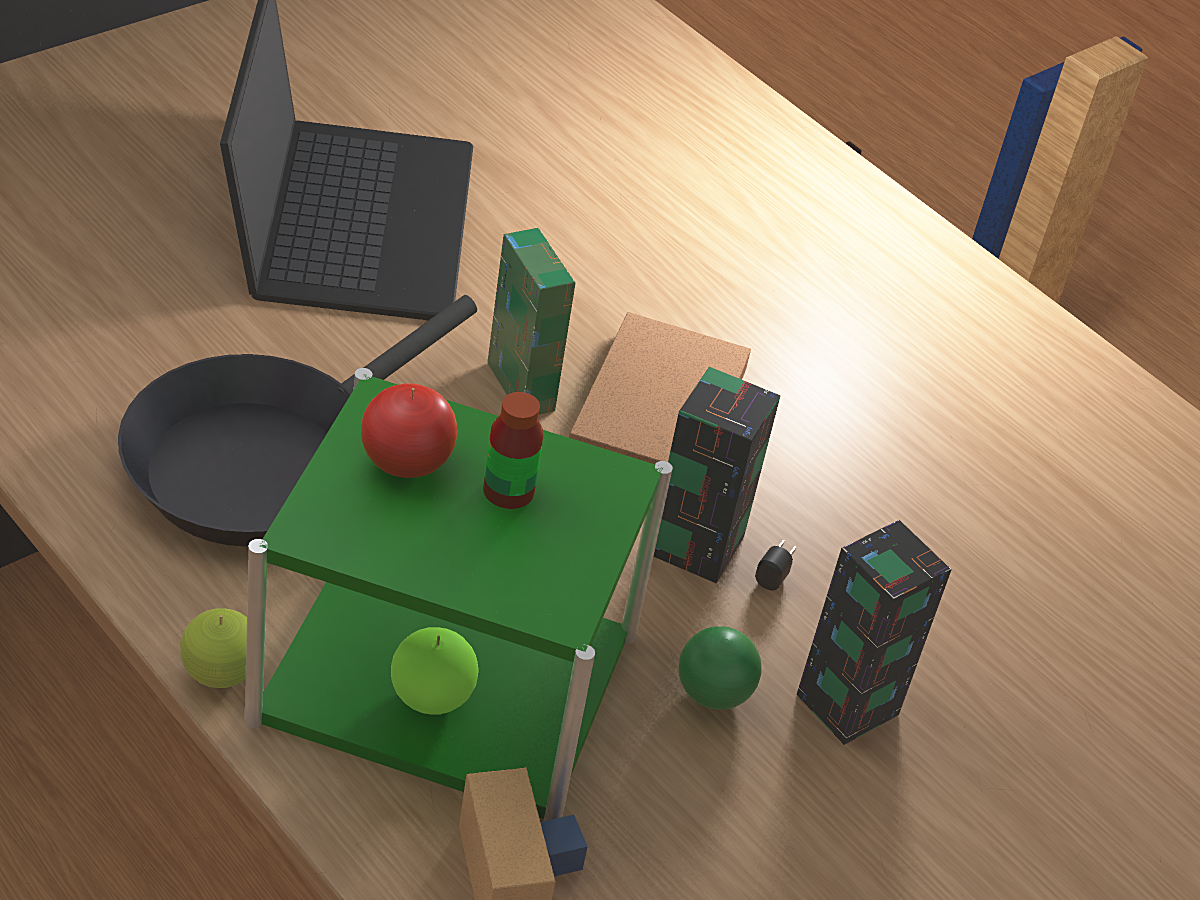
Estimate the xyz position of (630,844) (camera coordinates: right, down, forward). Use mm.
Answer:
(26, 330, 1773)

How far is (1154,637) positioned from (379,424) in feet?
2.644

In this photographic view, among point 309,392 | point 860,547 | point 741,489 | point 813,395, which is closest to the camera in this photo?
point 860,547

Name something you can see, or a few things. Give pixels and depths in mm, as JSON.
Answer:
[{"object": "box", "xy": [650, 386], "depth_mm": 2143}]

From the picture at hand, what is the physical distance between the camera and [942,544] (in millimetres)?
2078

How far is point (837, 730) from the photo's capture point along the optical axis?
1.879 meters

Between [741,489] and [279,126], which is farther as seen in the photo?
[279,126]

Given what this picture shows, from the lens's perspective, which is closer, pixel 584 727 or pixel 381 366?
pixel 584 727

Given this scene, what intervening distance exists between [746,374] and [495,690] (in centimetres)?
52.9

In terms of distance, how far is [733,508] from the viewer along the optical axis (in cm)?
193.0

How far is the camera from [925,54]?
13.971ft

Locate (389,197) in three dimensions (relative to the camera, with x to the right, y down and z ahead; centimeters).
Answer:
(-23.2, -27.9, 233.7)

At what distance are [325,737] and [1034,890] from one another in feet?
2.016

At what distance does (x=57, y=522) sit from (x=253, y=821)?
2.909ft

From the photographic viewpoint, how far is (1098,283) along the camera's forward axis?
12.428ft

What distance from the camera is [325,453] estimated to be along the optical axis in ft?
5.723

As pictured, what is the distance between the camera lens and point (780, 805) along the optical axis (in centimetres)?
182.3

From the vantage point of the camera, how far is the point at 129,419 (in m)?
1.996
